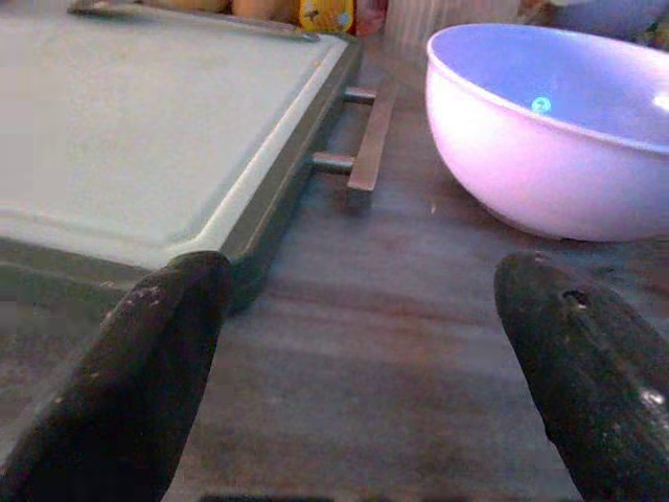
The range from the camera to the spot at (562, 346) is 7.0 cm.
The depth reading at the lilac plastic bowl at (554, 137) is 12.5 cm.
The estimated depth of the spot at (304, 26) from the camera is 34.7 cm.
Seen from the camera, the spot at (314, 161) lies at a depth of 18.6 cm.
